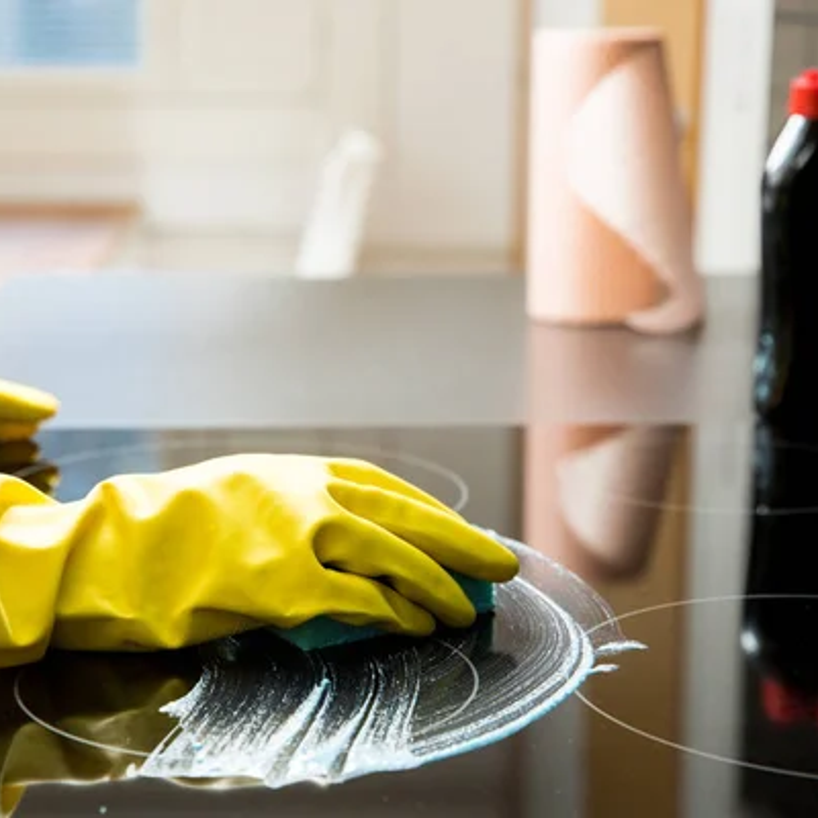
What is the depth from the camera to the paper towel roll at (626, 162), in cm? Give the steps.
Edge pixels: (615, 28), (615, 323)
Actual span across the view ≈ 23.2 cm
Span in pixels = 323 - 28 = 295 px
Focal length ≈ 1610 px
Distance from the camera = focal length · actual span / span in pixels = 1610 · 23.2 / 295 = 126.6 cm
